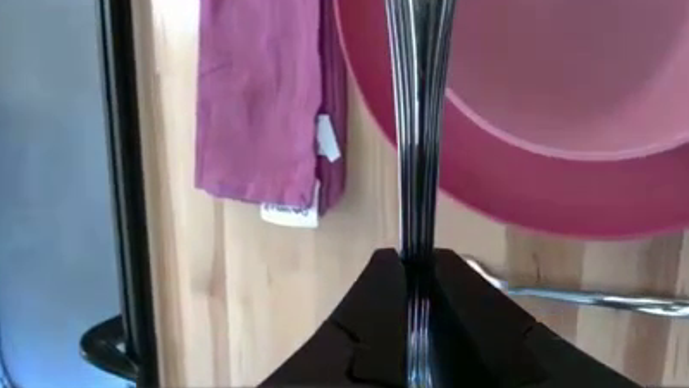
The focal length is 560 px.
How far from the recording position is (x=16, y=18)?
2.239 metres

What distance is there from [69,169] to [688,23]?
7.656ft

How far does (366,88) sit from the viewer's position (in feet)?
1.008

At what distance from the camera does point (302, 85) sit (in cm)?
36.1

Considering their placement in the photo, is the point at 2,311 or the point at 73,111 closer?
the point at 73,111

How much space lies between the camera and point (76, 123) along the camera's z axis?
6.986 feet

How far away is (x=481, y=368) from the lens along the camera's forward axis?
0.066 m

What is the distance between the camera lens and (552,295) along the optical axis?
0.303 metres

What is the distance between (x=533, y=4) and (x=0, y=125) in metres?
2.712

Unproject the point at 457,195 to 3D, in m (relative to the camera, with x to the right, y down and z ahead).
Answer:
(0.058, 0.001, 0.285)

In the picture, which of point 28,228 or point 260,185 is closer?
point 260,185

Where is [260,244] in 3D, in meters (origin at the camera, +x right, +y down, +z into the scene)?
(-0.062, 0.038, 0.427)

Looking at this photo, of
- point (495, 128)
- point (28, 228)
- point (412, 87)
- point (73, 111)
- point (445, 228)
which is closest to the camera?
point (412, 87)

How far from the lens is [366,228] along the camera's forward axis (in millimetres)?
369

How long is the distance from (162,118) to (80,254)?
6.803 ft

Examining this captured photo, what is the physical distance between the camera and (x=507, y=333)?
0.231ft

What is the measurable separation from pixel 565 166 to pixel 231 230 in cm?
26.4

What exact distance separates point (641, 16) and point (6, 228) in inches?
114.84

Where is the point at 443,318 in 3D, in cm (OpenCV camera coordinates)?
(1.5, 1.8, 8.2)

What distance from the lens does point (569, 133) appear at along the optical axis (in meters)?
0.214

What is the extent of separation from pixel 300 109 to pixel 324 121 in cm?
2.1

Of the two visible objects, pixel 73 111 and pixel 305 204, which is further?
pixel 73 111

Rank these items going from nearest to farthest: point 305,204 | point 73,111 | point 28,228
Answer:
1. point 305,204
2. point 73,111
3. point 28,228
